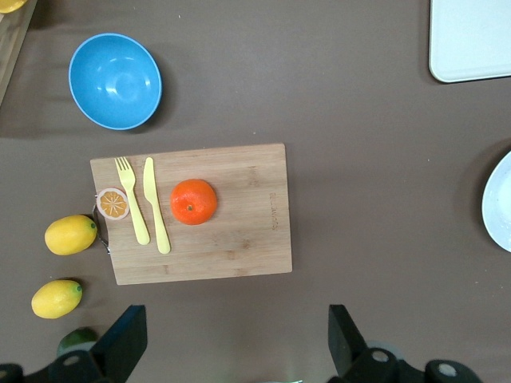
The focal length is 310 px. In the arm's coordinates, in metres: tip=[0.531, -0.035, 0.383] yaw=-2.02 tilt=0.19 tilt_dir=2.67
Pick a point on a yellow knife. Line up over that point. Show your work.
Yellow knife: pixel (149, 181)
Going straight down, the gripper lands at: (252, 170)
Gap right in the image ≈ -0.176 m
Gap up in the image ≈ -0.014 m
Image right, in the arm's axes = (cos(yaw), sin(yaw)) = (cos(-2.02), sin(-2.02)) = (-0.434, -0.901)
Image up, in the arm's axes = (-sin(yaw), cos(yaw)) = (0.901, -0.434)
Move = gap right · image right + gap up · image up = -0.176 · (-0.434, -0.901) + (-0.014) · (0.901, -0.434) = (0.064, 0.165) m
Target = tip + move = (0.531, -0.035) + (0.064, 0.165) = (0.595, 0.130) m
Length of the move = √(0.064² + 0.165²) = 0.177 m
Already lined up (within 0.02 m)? 0.177 ≥ 0.02, so no
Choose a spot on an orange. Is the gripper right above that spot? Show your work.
Orange: pixel (194, 203)
Going straight down, the gripper lands at: (252, 170)
Gap right in the image ≈ -0.090 m
Gap up in the image ≈ -0.038 m
Image right, in the arm's axes = (cos(yaw), sin(yaw)) = (cos(-2.02), sin(-2.02)) = (-0.434, -0.901)
Image up, in the arm's axes = (-sin(yaw), cos(yaw)) = (0.901, -0.434)
Move = gap right · image right + gap up · image up = -0.090 · (-0.434, -0.901) + (-0.038) · (0.901, -0.434) = (0.005, 0.098) m
Target = tip + move = (0.531, -0.035) + (0.005, 0.098) = (0.536, 0.063) m
Length of the move = √(0.005² + 0.098²) = 0.098 m
Lined up (within 0.02 m)? 0.098 ≥ 0.02, so no
